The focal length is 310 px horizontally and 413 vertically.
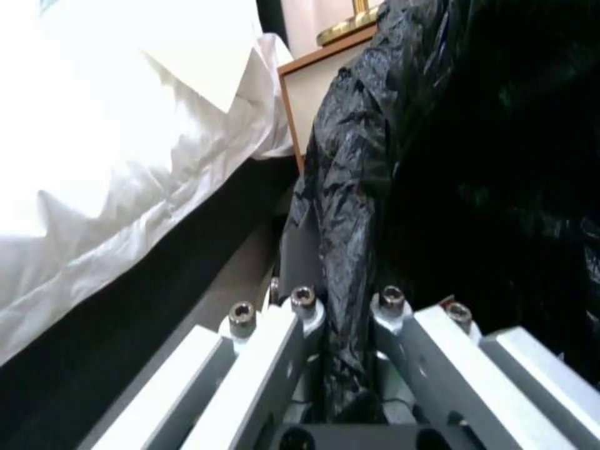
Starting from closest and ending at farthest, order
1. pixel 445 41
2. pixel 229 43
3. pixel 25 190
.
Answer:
pixel 445 41, pixel 25 190, pixel 229 43

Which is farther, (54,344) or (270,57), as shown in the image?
(270,57)

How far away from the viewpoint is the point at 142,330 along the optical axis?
0.457m

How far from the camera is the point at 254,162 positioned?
753 millimetres

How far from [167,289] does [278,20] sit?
79.2 centimetres

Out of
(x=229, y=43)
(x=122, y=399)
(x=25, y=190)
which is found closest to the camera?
(x=25, y=190)

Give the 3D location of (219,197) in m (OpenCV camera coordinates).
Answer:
(-0.162, -0.041, 0.623)

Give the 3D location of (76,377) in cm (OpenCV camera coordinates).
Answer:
(-27.1, 13.9, 36.7)

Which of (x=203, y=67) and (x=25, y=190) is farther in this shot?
(x=203, y=67)

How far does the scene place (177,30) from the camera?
444mm

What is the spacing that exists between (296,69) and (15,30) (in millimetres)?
502

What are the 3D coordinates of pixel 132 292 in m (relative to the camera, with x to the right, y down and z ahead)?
(-0.240, 0.074, 0.437)

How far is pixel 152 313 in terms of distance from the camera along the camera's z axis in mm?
473

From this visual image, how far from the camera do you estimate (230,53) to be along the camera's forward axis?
472 mm

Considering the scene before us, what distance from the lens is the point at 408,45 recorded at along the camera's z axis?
127 mm

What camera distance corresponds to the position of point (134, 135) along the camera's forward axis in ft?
1.326

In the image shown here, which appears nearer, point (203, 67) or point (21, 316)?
point (21, 316)

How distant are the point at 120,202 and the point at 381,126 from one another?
14.48 inches

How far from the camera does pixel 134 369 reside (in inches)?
17.51

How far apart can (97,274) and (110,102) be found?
160 mm

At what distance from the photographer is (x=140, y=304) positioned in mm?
453

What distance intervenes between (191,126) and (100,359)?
0.282 m

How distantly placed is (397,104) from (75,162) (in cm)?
35.1
